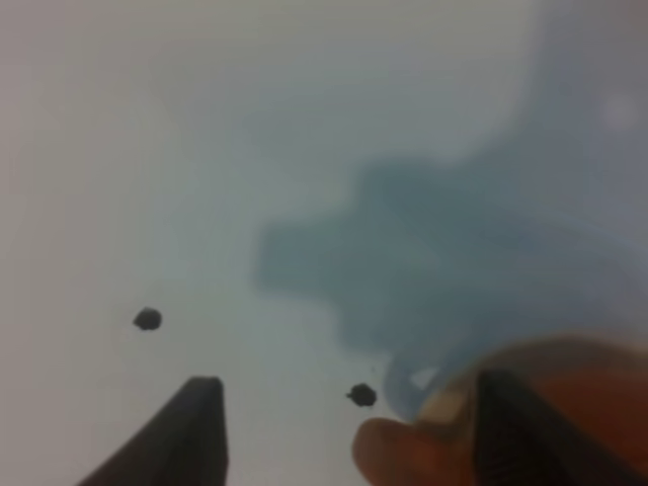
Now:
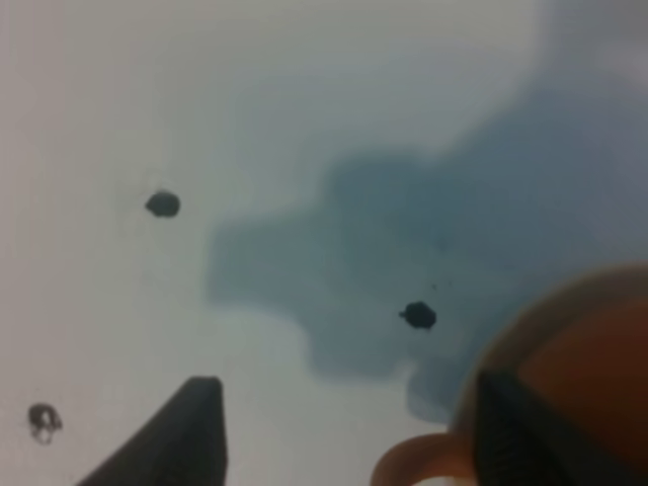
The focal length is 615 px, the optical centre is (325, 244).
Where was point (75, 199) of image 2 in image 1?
[78, 321]
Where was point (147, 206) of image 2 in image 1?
[137, 321]
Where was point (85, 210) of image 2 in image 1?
[87, 329]
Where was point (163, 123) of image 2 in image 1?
[147, 254]
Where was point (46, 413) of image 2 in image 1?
out of view
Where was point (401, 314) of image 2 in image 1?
[348, 395]
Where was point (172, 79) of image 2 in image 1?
[154, 220]
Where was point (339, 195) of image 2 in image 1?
[291, 301]
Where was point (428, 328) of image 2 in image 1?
[371, 405]
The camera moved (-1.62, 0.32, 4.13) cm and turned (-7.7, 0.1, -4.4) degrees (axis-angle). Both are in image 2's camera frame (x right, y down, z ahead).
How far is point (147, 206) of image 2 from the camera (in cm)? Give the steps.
Same point in image 1: (137, 321)
Lens distortion: small
Without the rotation = (137, 321) rotated by (7.7, -0.1, 4.4) degrees = (135, 223)
Shift in y = 223 − 206 = 17 px
Pixels from centre = 223 − 244 = -21 px
Depth = (focal length × move down − pixels from centre × move ahead) ÷ shift = (615 × 0.32 − (-21) × 4.13) ÷ 17 = (196.8 − (-86.73)) ÷ 17 = 283.53 ÷ 17 = 16.7 cm
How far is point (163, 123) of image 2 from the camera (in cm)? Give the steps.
Same point in image 1: (147, 254)
Lens distortion: small
Without the rotation = (147, 254) rotated by (7.7, -0.1, 4.4) degrees = (147, 157)
Shift in y = 157 − 123 = 34 px
Pixels from centre = 157 − 244 = -87 px
Depth = (focal length × move down − pixels from centre × move ahead) ÷ shift = (615 × 0.32 − (-87) × 4.13) ÷ 34 = (196.8 − (-359.31)) ÷ 34 = 556.11 ÷ 34 = 16.4 cm
